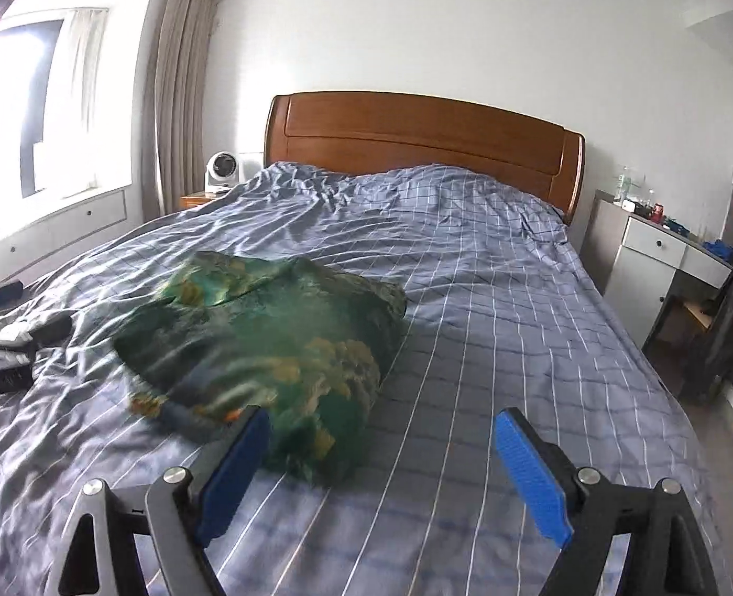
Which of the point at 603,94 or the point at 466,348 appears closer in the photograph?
the point at 466,348

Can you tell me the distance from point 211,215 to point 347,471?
1.060 m

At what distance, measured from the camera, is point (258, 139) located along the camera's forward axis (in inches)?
73.17

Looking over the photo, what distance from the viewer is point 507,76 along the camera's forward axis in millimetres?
1320

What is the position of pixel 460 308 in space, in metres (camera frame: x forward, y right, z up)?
(0.595, 0.179, -0.019)

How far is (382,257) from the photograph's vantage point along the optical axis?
0.811m

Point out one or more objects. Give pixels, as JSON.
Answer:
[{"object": "window", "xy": [46, 102]}]

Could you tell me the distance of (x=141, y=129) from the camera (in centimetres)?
153.4

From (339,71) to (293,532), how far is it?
80.03 inches

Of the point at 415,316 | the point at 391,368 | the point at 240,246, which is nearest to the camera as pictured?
the point at 391,368

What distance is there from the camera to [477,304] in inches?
24.32

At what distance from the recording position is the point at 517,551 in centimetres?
18.9

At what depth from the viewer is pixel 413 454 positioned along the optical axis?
29.2 centimetres

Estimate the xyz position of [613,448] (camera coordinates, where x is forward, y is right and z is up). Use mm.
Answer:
(278, 307, -183)

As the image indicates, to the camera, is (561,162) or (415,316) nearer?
(415,316)

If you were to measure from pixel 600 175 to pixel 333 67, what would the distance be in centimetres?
166.7

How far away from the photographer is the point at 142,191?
5.759 ft

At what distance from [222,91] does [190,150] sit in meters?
0.481
